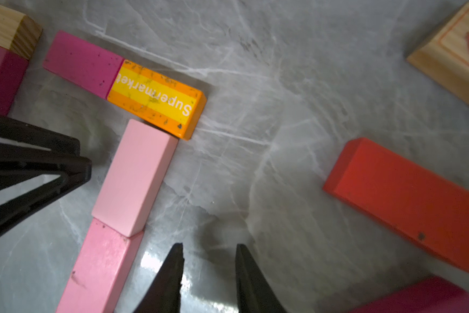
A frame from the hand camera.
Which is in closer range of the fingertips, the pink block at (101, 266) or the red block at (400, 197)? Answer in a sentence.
Among the pink block at (101, 266) and the red block at (400, 197), the end effector's fingertips are closer to the pink block.
